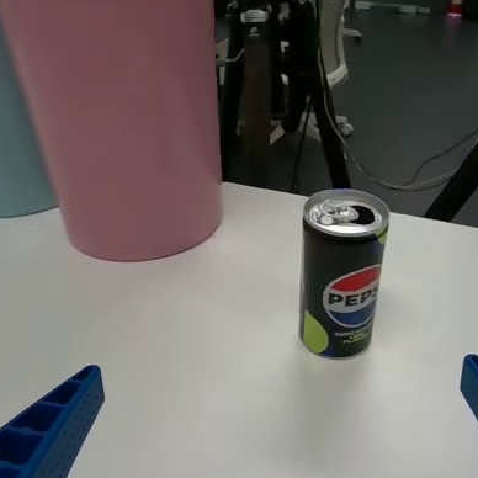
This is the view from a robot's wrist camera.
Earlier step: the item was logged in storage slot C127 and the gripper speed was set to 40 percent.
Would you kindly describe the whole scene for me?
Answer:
A black Pepsi can with lime-green accents stands on a white table, with a large pink cylindrical object and part of a pale blue one behind it to the left. Blue gripper fingers show at the left and right edges. In the background there is a dark floor with cables, black stand legs and part of a pale chair.
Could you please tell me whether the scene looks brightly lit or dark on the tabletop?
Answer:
Brightly lit
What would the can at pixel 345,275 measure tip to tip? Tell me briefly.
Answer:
11.4 cm.
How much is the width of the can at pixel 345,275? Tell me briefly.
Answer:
Something like 4.9 cm.
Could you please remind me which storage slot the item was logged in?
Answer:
C127
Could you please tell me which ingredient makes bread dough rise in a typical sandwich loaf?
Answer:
Yeast
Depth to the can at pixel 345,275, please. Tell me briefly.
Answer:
28.7 cm or so.
